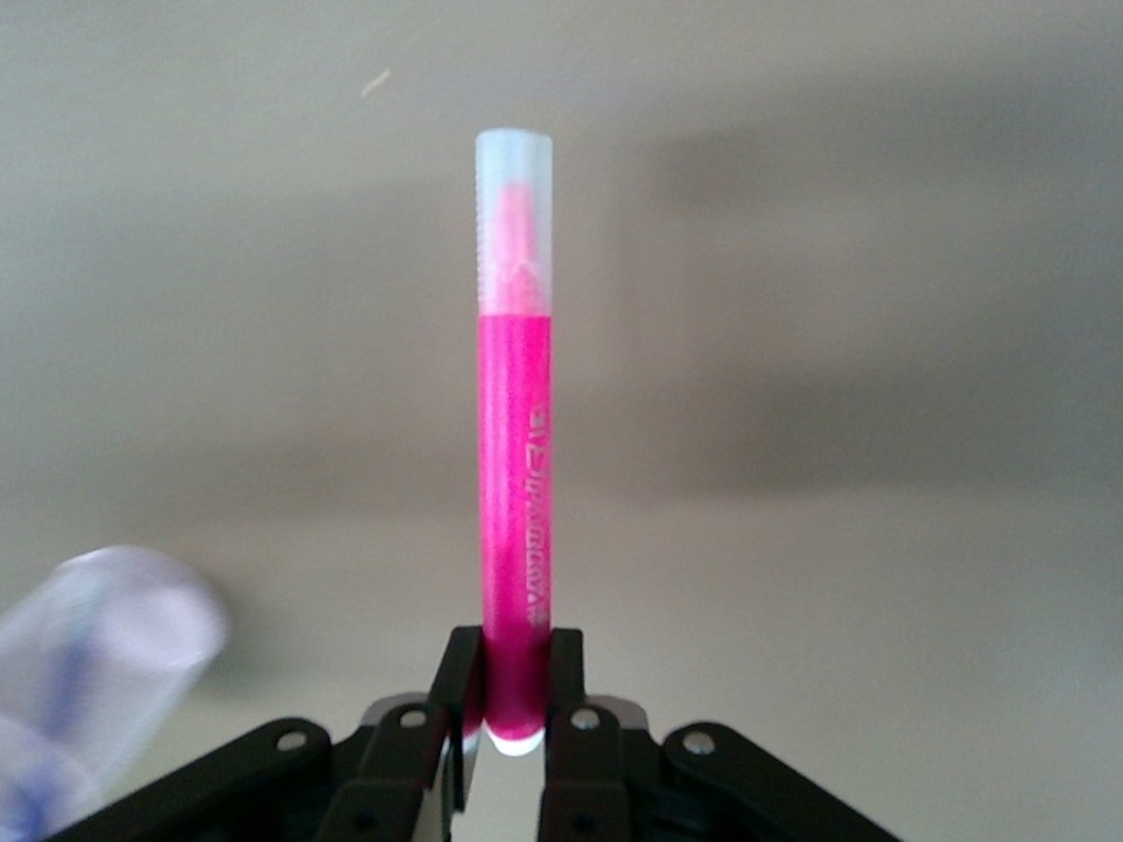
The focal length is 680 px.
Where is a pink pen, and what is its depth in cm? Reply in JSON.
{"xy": [513, 158], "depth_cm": 13.2}
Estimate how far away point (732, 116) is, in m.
0.204
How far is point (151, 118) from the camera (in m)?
0.227
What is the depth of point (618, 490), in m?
0.272
